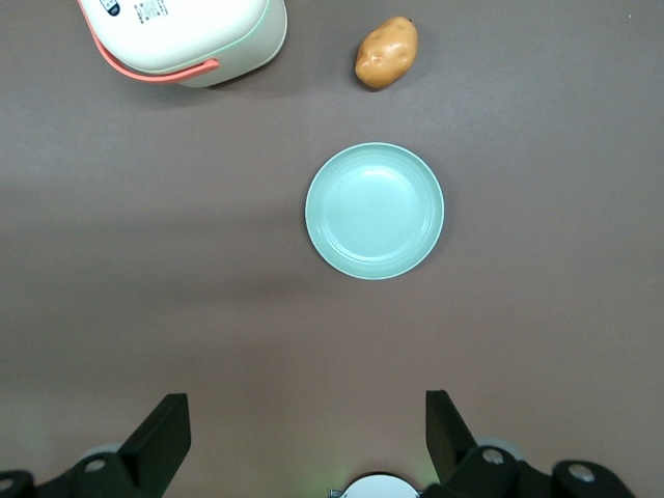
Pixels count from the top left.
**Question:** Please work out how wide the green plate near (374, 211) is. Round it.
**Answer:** About 20 centimeters

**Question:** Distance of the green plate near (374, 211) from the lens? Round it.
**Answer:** About 59 centimeters

